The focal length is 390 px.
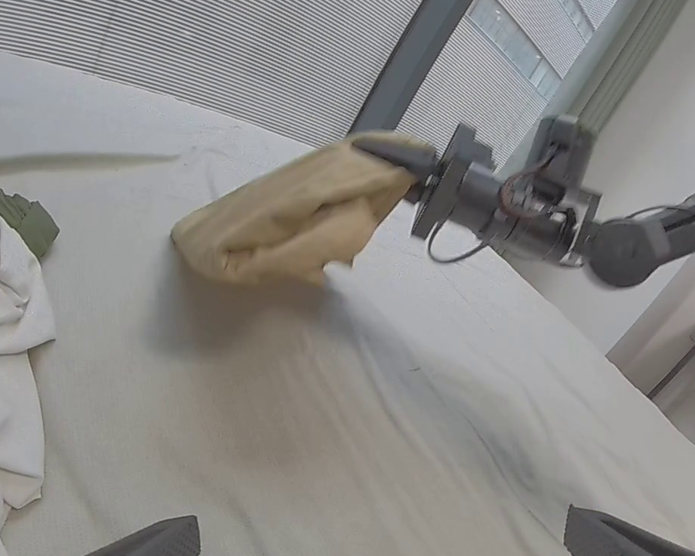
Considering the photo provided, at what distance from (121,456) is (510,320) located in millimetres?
737

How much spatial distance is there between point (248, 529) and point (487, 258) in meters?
1.080

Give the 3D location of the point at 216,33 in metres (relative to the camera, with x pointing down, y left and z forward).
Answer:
(-0.734, 0.393, 1.054)

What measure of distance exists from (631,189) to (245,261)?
2032 millimetres

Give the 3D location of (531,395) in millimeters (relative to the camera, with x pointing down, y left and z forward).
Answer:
(170, -272, 519)

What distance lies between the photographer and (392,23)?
1.273 metres

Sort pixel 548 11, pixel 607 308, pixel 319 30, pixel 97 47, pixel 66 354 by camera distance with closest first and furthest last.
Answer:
pixel 66 354 < pixel 97 47 < pixel 319 30 < pixel 548 11 < pixel 607 308

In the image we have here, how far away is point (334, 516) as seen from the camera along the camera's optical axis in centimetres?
23.7

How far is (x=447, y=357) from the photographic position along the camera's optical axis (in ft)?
1.628

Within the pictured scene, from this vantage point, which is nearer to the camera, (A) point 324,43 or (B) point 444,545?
(B) point 444,545

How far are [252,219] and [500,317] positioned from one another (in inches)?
23.96

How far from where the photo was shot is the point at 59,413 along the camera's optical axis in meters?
0.202

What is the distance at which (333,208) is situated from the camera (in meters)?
0.300

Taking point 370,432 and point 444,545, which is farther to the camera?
point 370,432

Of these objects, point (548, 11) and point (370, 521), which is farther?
point (548, 11)

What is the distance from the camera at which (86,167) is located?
449 mm

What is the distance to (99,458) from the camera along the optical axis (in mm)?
194

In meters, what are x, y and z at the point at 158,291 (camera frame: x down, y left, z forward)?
(0.010, 0.172, 0.338)

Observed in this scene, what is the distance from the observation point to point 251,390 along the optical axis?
299 millimetres

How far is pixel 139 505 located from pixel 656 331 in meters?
2.581

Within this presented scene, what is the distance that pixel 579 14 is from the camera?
1.450 metres

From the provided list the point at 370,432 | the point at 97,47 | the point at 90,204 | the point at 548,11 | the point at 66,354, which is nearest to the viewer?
the point at 66,354

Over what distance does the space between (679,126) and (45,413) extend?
7.617ft
